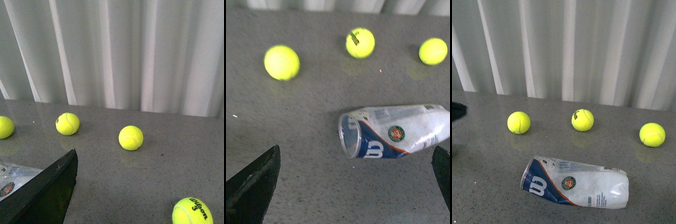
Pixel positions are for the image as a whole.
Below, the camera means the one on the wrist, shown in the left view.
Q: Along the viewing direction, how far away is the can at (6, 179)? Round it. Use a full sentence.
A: Relative to the camera, the can at (6, 179) sits at a depth of 34cm.
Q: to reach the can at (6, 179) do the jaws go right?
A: No.
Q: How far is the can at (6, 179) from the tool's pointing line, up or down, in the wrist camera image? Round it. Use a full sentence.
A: On the wrist cam picture, the can at (6, 179) is away from where the fingers aim, vertically, by 21cm down.
